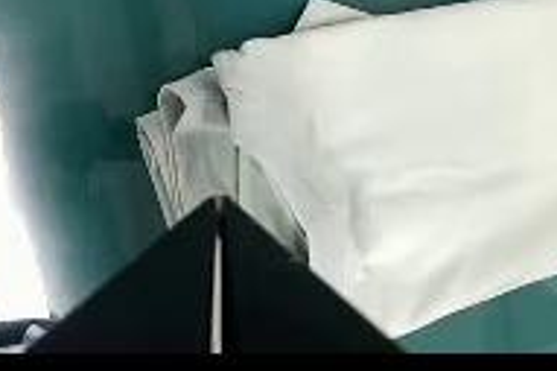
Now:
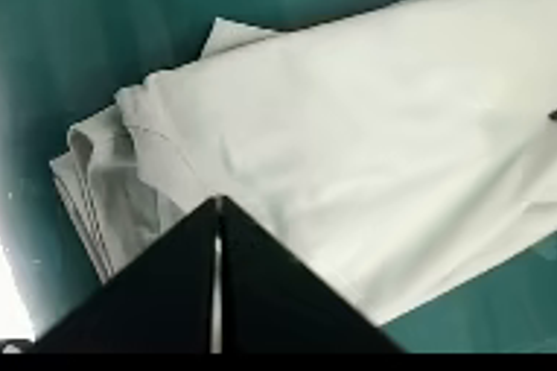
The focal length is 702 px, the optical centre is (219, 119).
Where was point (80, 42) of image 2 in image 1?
[109, 27]
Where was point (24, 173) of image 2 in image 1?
[50, 155]
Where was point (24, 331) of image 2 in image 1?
[45, 310]
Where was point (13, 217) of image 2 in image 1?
[37, 198]
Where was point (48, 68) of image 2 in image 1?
[77, 52]
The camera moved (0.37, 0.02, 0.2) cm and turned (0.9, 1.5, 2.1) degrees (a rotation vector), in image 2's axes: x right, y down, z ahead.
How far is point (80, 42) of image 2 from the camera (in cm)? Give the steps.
Same point in image 1: (109, 27)
Lens distortion: small
Corrected for the turn = (109, 27) rotated by (-0.9, -1.5, -2.1) degrees = (87, 42)
Parallax in x = 87 − 80 = 7 px, too small to triangulate
Estimated depth ≈ 40.2 cm
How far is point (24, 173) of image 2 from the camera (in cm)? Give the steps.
Same point in image 1: (50, 155)
Lens distortion: small
Corrected for the turn = (50, 155) rotated by (-0.9, -1.5, -2.1) degrees = (32, 173)
Parallax in x = 32 − 24 = 8 px, too small to triangulate
Estimated depth ≈ 39.4 cm
